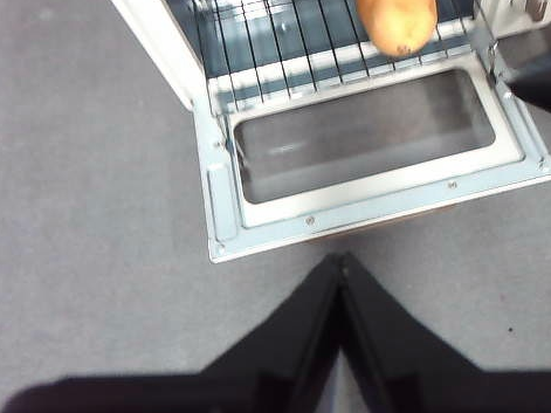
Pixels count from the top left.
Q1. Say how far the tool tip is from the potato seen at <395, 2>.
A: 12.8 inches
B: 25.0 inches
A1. A

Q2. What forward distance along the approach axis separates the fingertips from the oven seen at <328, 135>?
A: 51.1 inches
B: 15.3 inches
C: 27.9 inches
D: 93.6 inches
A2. B

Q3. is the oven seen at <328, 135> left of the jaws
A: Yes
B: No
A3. A

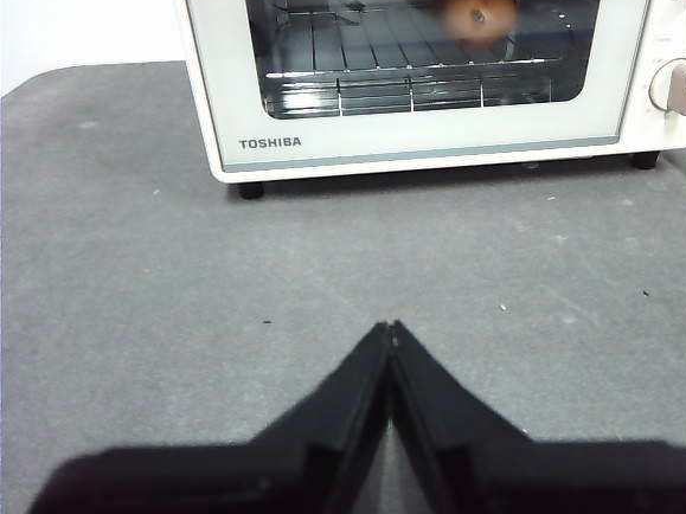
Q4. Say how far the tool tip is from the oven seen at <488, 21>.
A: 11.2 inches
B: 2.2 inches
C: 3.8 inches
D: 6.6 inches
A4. A

